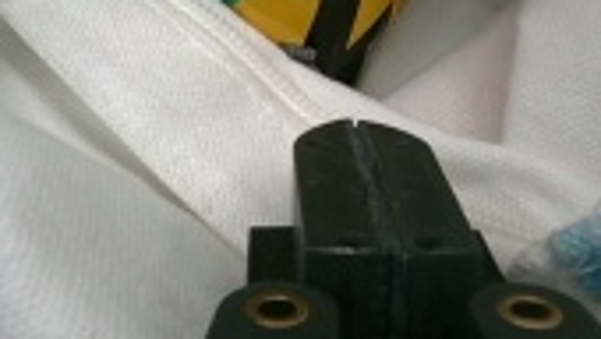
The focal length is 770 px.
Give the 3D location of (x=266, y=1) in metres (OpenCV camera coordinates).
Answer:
(-0.006, -0.032, 0.146)

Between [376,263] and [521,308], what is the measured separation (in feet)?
0.05

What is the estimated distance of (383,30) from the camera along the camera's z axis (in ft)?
0.53

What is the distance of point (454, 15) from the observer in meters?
0.16

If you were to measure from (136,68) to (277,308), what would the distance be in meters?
0.06

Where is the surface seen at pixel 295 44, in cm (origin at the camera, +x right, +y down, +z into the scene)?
(-0.1, -2.5, 15.2)

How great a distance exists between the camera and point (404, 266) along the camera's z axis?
78 mm

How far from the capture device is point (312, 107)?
121 mm

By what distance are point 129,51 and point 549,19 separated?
0.247 feet

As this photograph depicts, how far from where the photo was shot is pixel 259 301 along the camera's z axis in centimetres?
7.4

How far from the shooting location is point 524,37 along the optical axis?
0.459 ft

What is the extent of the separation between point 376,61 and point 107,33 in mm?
64

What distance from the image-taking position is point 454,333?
0.254 feet

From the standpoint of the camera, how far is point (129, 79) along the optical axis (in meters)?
0.12

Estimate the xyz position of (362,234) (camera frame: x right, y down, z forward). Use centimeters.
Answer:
(0.6, 0.7, 8.1)

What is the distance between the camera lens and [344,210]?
86 mm

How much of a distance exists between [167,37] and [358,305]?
0.196ft

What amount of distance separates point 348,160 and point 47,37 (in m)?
0.05
